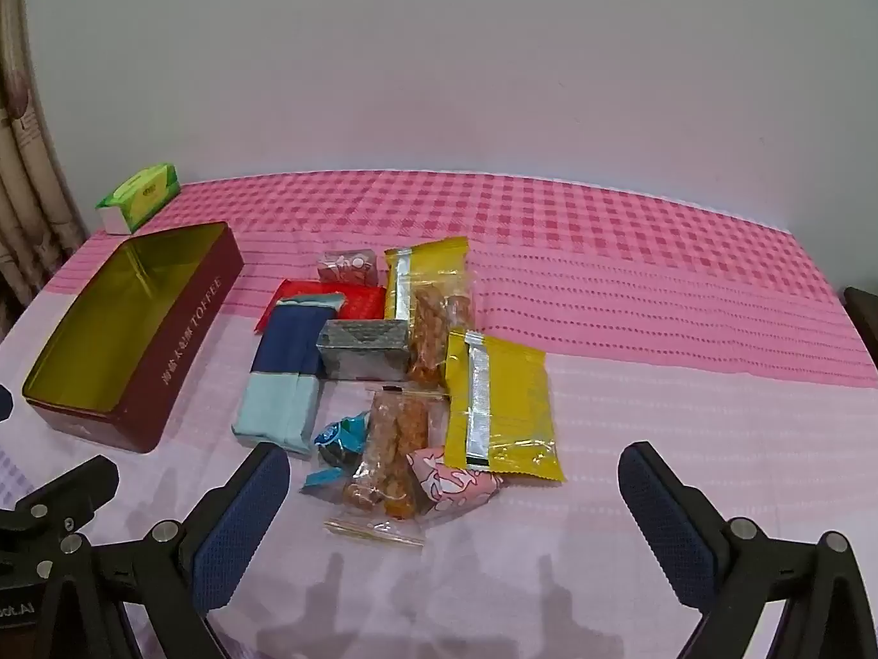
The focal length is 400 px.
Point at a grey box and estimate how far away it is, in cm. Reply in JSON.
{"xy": [362, 348], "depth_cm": 24.1}
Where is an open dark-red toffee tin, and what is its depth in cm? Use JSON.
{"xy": [198, 337], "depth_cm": 28.7}
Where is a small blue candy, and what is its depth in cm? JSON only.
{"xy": [340, 437], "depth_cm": 20.5}
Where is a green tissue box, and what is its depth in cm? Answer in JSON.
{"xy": [138, 197], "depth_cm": 44.1}
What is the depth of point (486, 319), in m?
0.301
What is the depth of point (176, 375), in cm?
25.3
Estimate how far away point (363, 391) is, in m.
0.258
